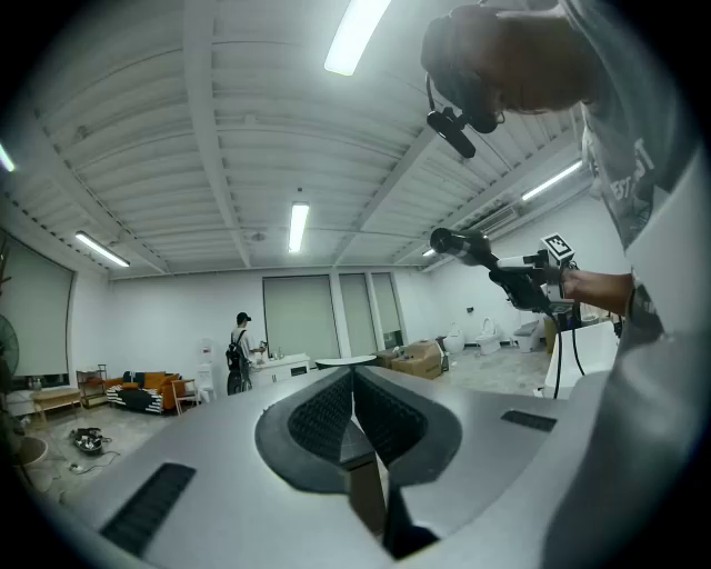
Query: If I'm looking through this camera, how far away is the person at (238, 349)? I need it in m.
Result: 2.045 m
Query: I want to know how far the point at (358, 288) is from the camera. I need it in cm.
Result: 436.3 cm
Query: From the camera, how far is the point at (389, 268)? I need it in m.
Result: 4.862 m
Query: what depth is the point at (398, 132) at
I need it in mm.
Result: 1266 mm
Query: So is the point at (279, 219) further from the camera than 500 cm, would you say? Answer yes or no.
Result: no
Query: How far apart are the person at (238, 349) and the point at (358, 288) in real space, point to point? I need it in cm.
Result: 304.1 cm
